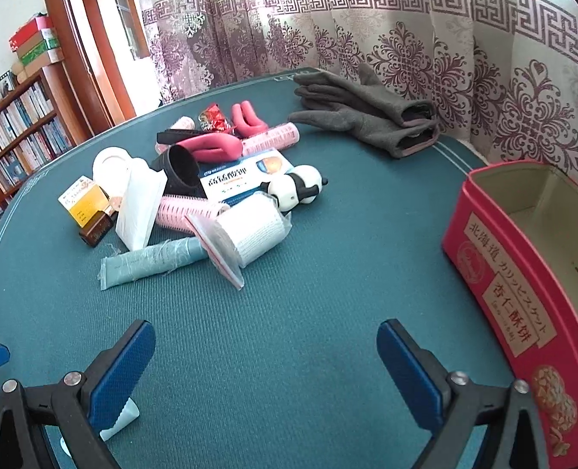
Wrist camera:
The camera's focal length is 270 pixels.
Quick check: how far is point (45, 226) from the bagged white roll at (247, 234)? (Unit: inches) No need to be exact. 13
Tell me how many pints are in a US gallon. There are eight pints in a US gallon.
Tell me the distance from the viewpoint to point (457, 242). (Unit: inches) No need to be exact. 6
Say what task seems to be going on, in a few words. Probably sorting small items into a box.
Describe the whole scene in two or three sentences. A dark teal surface holds a pile of small items, including pink rollers, a wrapped white roll, a panda-like figure and a small yellow box, with folded grey gloves behind them. An open red box stands on the right, and two gripper fingers with blue pads reach in from the bottom. Patterned curtains and a bookshelf are in the background.
